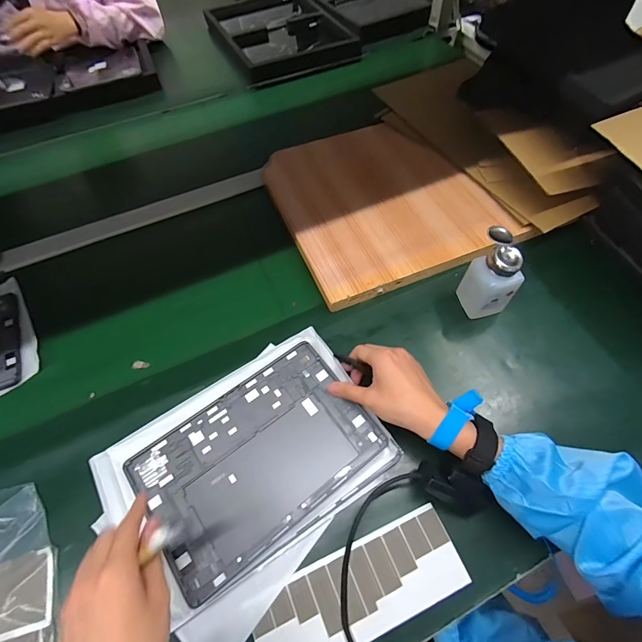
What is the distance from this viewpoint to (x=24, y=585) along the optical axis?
37.0 centimetres

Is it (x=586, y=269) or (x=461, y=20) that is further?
(x=461, y=20)

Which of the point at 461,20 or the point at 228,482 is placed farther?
the point at 461,20

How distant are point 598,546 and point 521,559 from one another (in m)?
0.078

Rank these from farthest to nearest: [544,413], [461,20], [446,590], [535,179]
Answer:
[461,20] → [535,179] → [544,413] → [446,590]

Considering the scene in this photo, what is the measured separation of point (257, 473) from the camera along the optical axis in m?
0.403

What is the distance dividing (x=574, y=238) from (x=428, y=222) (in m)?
0.220

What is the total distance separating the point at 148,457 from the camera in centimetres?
41.1

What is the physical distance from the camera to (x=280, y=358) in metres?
0.468

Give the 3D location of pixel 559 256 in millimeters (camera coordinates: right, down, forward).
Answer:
(363, -99, 539)

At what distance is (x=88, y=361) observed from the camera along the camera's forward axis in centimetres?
50.3

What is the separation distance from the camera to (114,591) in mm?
257

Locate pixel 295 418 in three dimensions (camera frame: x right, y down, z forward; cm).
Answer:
(-3.1, 11.8, 43.2)

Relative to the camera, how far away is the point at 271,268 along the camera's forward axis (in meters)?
0.586

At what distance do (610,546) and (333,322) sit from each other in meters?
0.376

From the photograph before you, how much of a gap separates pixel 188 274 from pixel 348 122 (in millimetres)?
741

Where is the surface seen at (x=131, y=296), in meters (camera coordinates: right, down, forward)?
(-0.378, -0.050, 0.727)

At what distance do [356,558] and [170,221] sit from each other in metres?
0.684

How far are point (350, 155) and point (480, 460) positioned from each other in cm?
55.6

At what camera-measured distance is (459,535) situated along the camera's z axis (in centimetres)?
38.1

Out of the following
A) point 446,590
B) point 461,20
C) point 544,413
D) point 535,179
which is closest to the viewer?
point 446,590

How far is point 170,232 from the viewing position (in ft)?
2.461

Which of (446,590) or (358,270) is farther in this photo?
(358,270)
